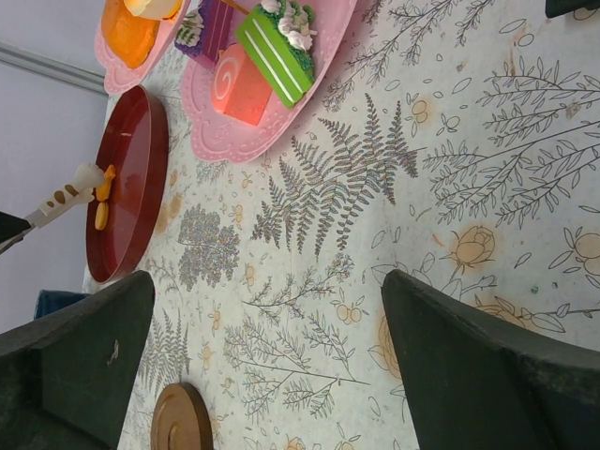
**Question:** in the picture how much farther away the spot at pixel (218, 342) is than the spot at pixel (448, 288)
Use a full sentence.
**Answer:** The distance from the camera to the spot at pixel (218, 342) exceeds that to the spot at pixel (448, 288) by 148 millimeters.

**Question:** How far away from the viewer does the spot at pixel (508, 48) sit? Use a full sentence.
**Answer:** The scene depth at the spot at pixel (508, 48) is 196 millimeters.

**Question:** Farther one, the spot at pixel (406, 172) or the spot at pixel (530, 74)? Use a full sentence.
**Answer:** Of the pair the spot at pixel (406, 172) and the spot at pixel (530, 74), the one farther out is the spot at pixel (406, 172).

**Question:** The spot at pixel (448, 288) from the spot at pixel (581, 272), distance? Reply in plain English.
**Answer:** Straight-line distance, the spot at pixel (448, 288) to the spot at pixel (581, 272): 54 millimeters.

**Question:** Along the viewing direction, how far away is the spot at pixel (5, 426)? Use a full sentence.
**Answer:** Measured from the camera, the spot at pixel (5, 426) is 63 millimeters away.

**Question:** Quick one: depth of the spot at pixel (581, 272)? Use a full sentence.
**Answer:** The distance from the camera to the spot at pixel (581, 272) comes out to 161 millimeters.

**Question:** From the spot at pixel (5, 426), how far is the spot at pixel (406, 172)? Use a full sentence.
**Answer:** Going straight from the spot at pixel (5, 426) to the spot at pixel (406, 172) covers 207 millimeters.

